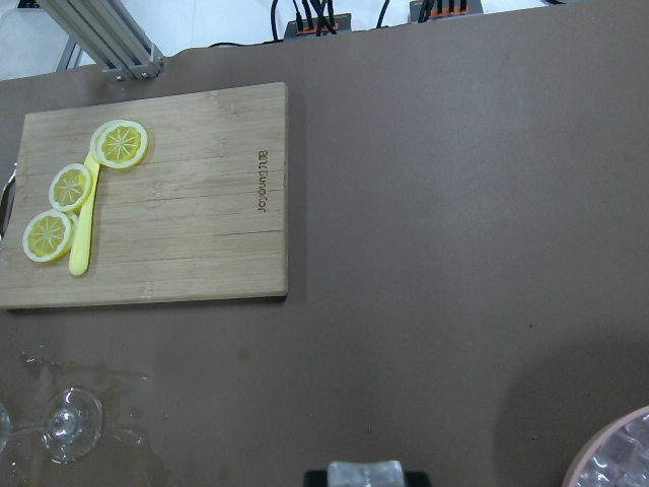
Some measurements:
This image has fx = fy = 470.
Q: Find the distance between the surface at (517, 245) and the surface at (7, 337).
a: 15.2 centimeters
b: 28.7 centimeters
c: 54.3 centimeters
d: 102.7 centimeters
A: c
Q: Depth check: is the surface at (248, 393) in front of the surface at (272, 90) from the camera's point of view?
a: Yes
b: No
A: a
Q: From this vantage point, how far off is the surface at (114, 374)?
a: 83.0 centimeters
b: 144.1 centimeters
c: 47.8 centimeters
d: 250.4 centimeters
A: c
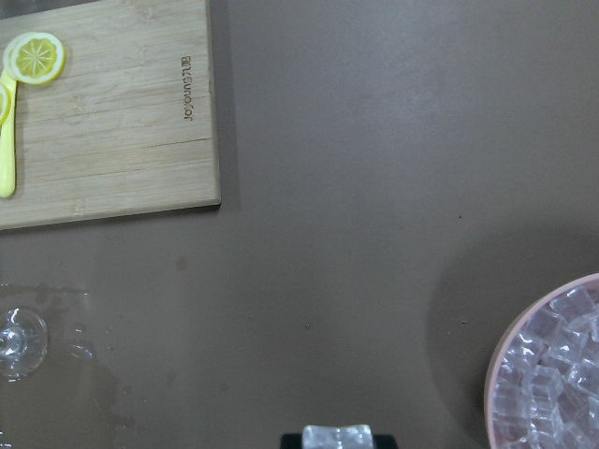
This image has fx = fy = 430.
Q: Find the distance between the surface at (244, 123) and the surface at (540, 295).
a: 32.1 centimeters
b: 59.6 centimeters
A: a
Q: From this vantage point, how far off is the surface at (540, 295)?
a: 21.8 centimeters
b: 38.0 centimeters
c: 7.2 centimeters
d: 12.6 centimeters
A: b
